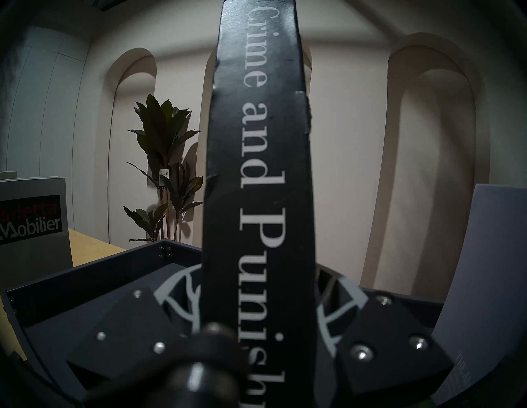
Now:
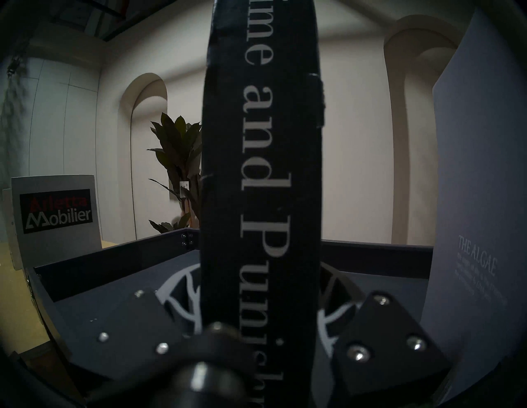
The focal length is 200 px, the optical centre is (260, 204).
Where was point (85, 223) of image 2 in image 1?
[55, 232]
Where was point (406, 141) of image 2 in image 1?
[394, 157]
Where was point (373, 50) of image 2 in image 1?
[377, 62]
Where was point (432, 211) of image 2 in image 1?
[409, 228]
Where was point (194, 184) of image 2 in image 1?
[175, 173]
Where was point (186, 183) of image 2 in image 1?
[166, 171]
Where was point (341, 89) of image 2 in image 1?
[339, 97]
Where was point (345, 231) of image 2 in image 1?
[324, 238]
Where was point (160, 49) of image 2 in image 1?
[156, 25]
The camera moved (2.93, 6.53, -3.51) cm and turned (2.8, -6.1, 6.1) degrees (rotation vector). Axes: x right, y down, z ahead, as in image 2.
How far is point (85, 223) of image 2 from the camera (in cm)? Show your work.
In image 1: (55, 232)
Lens distortion: too large to triangulate
Depth ≈ 36.1 cm
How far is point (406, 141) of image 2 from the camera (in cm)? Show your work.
In image 1: (394, 157)
Lens distortion: too large to triangulate
Depth ≈ 127.0 cm
